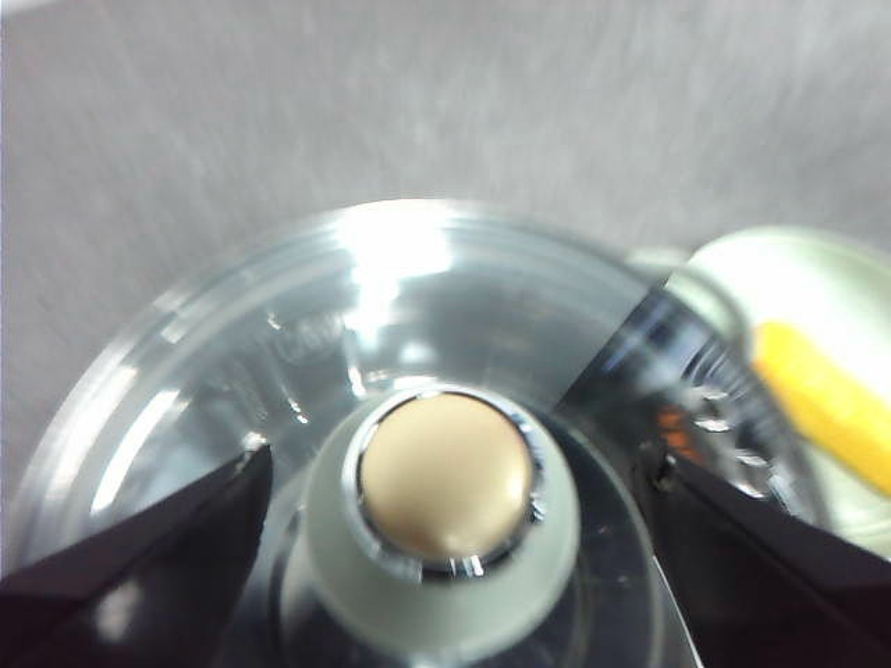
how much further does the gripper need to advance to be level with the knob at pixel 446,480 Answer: 0.006 m in the pointing direction.
